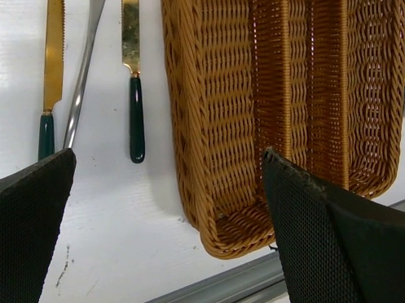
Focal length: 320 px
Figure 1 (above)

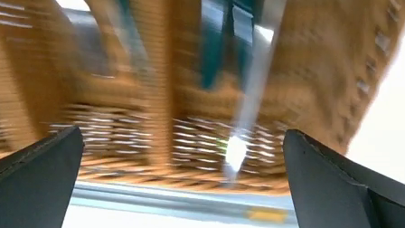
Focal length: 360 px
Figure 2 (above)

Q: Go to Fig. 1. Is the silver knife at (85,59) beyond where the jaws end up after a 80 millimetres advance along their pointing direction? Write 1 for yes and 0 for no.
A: 1
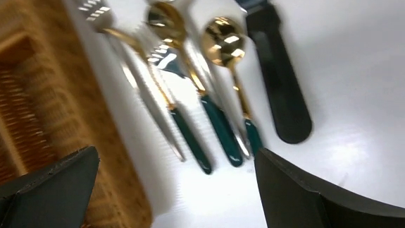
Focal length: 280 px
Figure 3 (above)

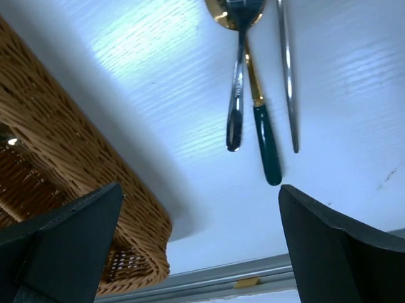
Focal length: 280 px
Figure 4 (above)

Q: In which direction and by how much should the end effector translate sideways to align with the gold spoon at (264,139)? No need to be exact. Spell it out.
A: Right fifty-one millimetres.
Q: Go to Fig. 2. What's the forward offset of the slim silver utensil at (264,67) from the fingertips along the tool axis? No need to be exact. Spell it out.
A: Eighty millimetres.
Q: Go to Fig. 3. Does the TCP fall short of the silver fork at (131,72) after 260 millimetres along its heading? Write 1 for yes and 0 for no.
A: 0
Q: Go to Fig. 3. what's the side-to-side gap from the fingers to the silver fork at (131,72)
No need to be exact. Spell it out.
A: Left fifty-six millimetres.
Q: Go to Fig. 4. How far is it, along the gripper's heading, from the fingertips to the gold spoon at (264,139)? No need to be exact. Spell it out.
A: Eighty-one millimetres.
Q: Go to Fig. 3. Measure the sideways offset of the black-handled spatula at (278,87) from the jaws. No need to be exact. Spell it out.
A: Right eighty-nine millimetres.
